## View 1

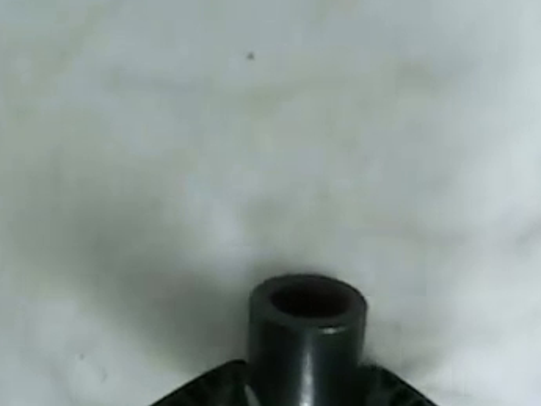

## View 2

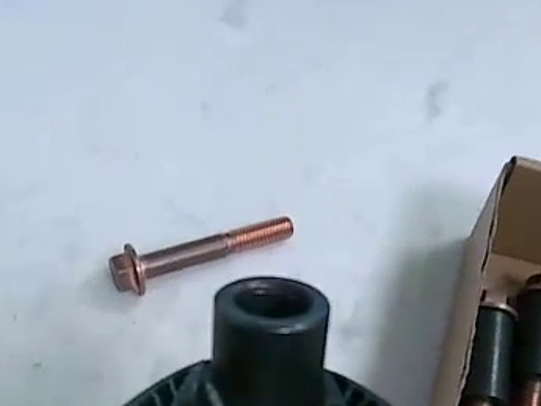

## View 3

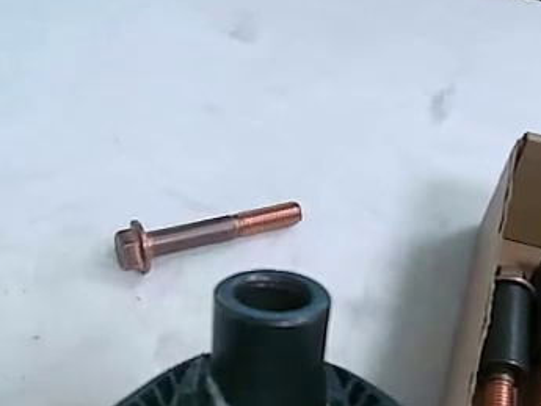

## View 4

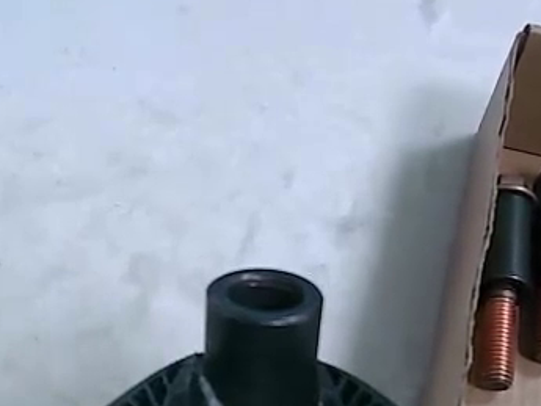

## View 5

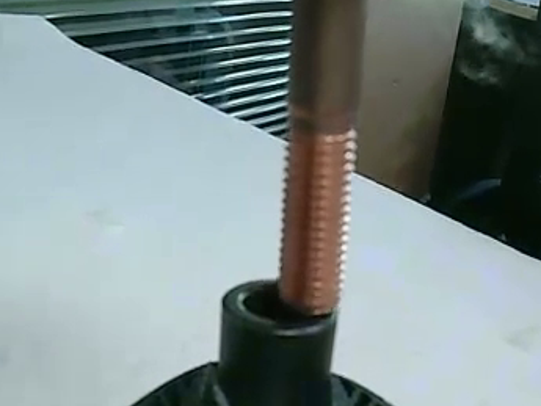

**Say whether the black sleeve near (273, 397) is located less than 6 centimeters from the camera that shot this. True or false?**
false

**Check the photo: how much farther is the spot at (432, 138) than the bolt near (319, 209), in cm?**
That's about 163.1 centimeters.

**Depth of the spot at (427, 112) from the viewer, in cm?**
Approximately 166.0 centimeters.

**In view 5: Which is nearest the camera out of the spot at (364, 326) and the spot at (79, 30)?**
That's the spot at (364, 326).

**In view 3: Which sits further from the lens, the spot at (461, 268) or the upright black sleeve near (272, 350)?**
Farther: the spot at (461, 268)

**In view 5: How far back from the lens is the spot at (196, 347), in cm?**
Estimated at 32.9 centimeters.

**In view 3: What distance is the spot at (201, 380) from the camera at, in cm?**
Roughly 12.6 centimeters.

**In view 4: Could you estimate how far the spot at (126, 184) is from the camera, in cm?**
I'd say 24.9 centimeters.

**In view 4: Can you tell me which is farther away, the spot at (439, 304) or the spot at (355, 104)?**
The spot at (355, 104) is the farther one.

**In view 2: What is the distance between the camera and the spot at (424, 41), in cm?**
Its depth is about 36.8 centimeters.

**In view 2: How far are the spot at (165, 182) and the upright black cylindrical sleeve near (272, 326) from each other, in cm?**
Close to 19.8 centimeters.

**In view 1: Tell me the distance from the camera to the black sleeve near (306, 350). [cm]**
About 9.8 centimeters from the camera.

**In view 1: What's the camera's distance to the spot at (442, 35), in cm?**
9.5 centimeters or so.

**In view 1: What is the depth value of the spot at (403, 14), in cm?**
9.5 centimeters.

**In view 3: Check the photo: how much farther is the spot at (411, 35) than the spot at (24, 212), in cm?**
Estimated 10.5 centimeters.

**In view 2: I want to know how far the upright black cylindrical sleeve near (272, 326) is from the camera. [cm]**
Approximately 11.4 centimeters.

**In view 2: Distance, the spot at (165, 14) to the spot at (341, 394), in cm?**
Close to 28.7 centimeters.

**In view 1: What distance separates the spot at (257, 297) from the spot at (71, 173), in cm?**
3.3 centimeters or so.

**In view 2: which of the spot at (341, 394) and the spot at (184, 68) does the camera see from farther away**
The spot at (184, 68), I'd say.

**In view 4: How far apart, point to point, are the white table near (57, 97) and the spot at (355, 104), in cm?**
11.4 centimeters or so.

